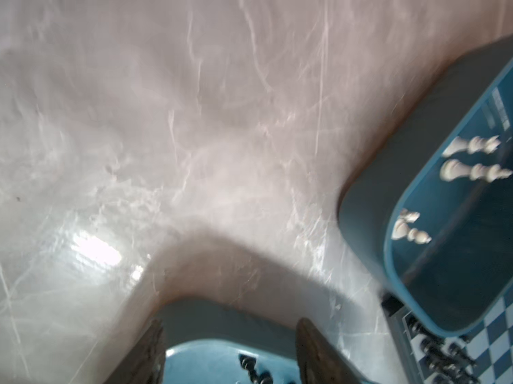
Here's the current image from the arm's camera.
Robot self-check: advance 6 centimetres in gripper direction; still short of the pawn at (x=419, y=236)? yes
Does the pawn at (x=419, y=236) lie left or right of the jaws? right
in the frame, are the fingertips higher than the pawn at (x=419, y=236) no
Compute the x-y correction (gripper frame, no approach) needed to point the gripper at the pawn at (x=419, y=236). 17.9 centimetres right, 3.8 centimetres down
